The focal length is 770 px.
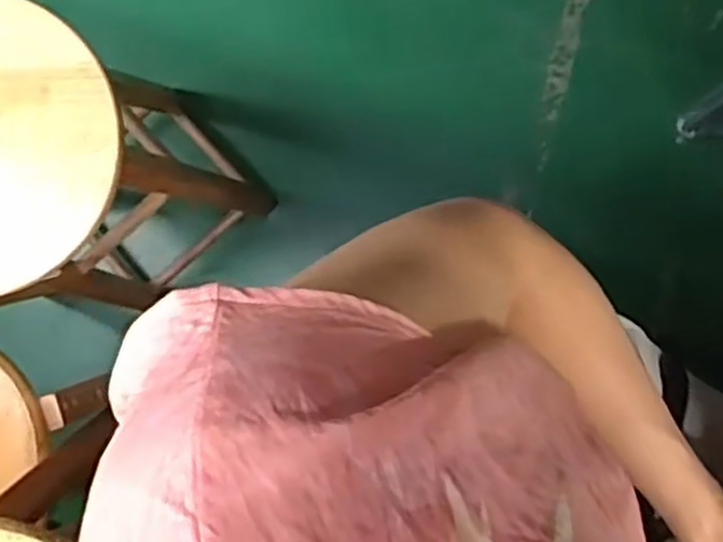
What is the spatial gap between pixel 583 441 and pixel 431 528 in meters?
0.127

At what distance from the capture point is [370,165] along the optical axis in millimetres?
1259

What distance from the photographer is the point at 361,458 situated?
203mm

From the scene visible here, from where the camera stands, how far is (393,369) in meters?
0.233

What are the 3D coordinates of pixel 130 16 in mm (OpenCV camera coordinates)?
(-388, -434, 1320)

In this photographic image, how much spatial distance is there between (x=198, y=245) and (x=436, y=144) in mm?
405

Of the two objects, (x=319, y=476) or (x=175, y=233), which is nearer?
(x=319, y=476)

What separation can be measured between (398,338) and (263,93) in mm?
1120

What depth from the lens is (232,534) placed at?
17.9 centimetres

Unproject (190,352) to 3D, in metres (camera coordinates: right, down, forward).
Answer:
(-0.048, 0.023, 0.223)

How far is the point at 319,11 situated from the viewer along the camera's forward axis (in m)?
1.270

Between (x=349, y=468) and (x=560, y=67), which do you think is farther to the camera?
(x=560, y=67)

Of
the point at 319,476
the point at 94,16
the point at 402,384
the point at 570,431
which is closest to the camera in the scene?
the point at 319,476

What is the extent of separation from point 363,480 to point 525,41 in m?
1.096

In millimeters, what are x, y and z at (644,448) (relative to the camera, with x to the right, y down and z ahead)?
(168, 105, 444)

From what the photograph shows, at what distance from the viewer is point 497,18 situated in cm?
118.0

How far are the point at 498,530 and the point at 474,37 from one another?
3.507 ft

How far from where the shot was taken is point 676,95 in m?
1.211

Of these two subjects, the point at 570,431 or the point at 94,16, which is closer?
the point at 570,431

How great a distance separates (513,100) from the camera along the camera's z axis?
1.187 metres

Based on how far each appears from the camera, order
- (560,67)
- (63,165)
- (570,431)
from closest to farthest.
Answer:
(570,431), (63,165), (560,67)

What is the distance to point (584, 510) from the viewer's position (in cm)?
26.8

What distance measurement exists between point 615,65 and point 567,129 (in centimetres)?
12.6
